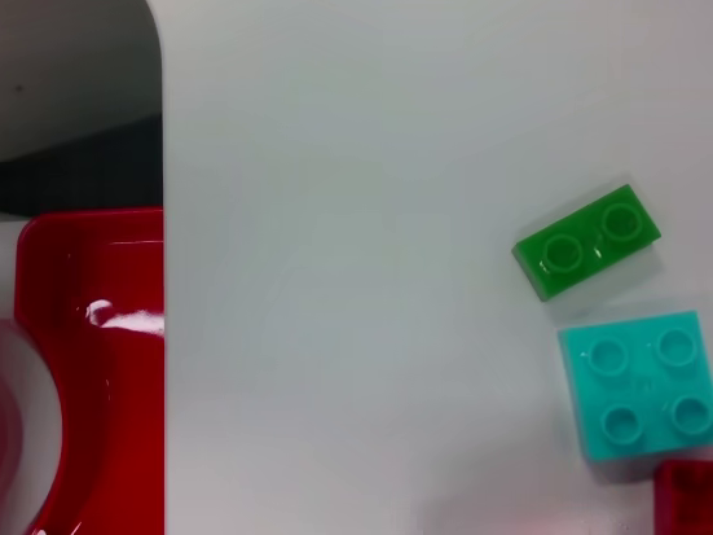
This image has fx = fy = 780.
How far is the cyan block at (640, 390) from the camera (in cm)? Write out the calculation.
Real span ≈ 3.1 cm
Endpoints: (628, 320), (651, 452)
Span in pixels = √((651 − 628)² + (452 − 320)²) = 134 px
Depth = focal length × real span ÷ span in pixels = 780 × 3.1 ÷ 134 = 18.0 cm
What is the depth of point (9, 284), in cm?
70.8
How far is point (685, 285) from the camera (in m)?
0.199
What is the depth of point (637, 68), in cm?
21.0
